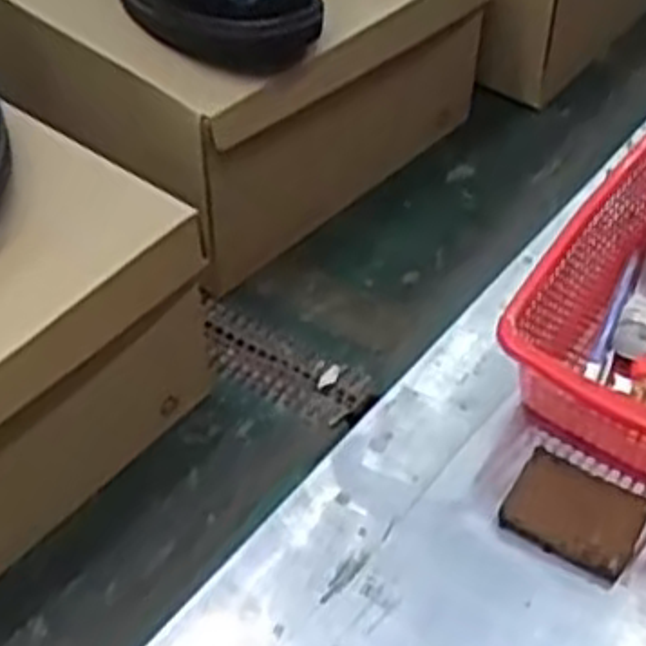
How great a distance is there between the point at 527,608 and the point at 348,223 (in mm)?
303

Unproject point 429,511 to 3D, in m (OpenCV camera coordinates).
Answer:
(0.053, 0.094, 0.565)

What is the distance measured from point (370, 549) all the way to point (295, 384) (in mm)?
125

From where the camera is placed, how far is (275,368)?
25.75 inches

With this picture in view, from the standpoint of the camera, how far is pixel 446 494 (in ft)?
1.88

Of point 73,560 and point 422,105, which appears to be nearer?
point 73,560

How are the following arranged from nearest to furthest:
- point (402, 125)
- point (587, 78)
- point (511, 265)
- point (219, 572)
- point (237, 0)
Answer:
point (219, 572) < point (237, 0) < point (511, 265) < point (402, 125) < point (587, 78)

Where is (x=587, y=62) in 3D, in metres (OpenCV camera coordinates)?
(0.198, -0.195, 0.856)

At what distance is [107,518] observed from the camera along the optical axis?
1.938 feet

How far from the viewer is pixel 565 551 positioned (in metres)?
0.55

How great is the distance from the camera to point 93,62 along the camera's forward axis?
639mm

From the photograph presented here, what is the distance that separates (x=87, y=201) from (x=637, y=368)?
303mm

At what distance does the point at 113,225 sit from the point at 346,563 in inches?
7.87

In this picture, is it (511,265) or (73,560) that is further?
(511,265)

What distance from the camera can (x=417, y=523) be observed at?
1.836 feet

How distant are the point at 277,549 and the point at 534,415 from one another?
156 millimetres

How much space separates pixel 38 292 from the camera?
55.2 cm

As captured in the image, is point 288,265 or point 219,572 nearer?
point 219,572

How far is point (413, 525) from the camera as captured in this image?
55.9 cm

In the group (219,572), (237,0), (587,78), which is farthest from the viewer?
(587,78)

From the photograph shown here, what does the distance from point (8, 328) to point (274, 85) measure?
202 millimetres

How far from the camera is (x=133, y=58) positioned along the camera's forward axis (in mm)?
629

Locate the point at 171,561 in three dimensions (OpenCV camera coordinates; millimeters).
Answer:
(-74, 116, 557)
